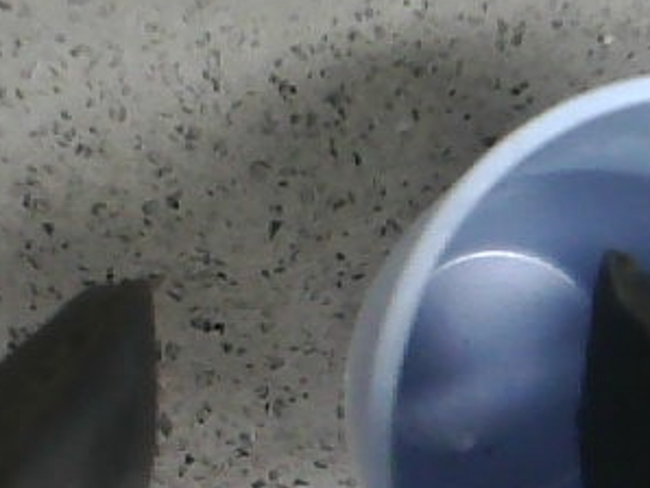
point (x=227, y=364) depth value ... 21.1 cm
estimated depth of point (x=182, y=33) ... 21.3 cm
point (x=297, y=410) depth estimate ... 21.1 cm
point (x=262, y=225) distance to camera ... 21.3 cm
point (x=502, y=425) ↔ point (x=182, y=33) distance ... 10.0 cm
